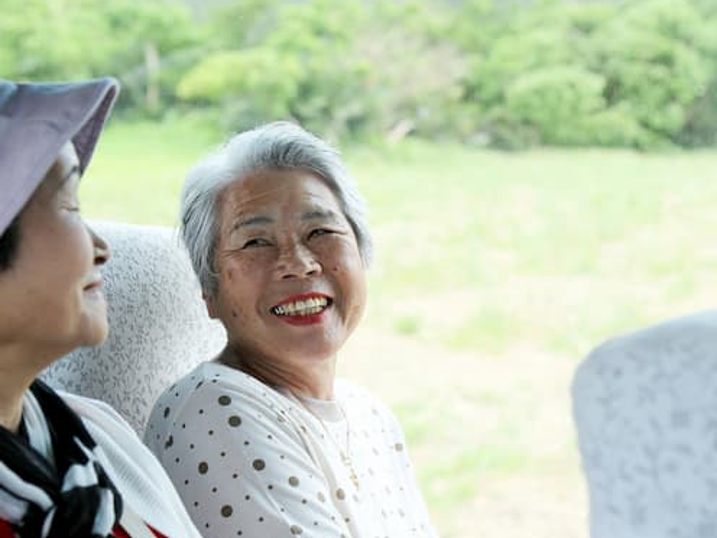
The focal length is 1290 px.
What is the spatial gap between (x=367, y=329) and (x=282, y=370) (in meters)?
3.67

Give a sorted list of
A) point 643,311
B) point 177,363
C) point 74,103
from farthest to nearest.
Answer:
point 643,311, point 177,363, point 74,103

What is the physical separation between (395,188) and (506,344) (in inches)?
32.9

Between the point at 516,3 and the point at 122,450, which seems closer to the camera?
the point at 122,450

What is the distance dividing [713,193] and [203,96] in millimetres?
2217

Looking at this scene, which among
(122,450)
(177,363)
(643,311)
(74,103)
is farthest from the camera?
(643,311)

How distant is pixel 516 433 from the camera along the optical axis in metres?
4.86

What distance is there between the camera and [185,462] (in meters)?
1.44

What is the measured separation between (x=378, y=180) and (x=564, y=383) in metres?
1.17

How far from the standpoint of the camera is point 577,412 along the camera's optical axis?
38.7 inches

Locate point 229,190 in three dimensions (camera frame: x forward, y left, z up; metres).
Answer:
(1.63, 0.16, 0.10)

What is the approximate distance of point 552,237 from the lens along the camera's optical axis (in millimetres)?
5414

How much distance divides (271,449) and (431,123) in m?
4.25

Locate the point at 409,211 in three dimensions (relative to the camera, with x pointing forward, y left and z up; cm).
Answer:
(540, -22, 24)

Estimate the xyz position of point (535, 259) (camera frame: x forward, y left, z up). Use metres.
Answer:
(5.39, -0.74, 0.04)

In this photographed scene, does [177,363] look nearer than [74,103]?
No

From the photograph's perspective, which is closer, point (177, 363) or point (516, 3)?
point (177, 363)

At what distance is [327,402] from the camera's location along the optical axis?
1.63 metres

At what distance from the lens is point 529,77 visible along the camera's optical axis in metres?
5.67

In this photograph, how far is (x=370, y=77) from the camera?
18.5 feet

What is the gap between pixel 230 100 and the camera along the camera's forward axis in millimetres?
5641

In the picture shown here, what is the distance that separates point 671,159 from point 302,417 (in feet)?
13.9

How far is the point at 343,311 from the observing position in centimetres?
166
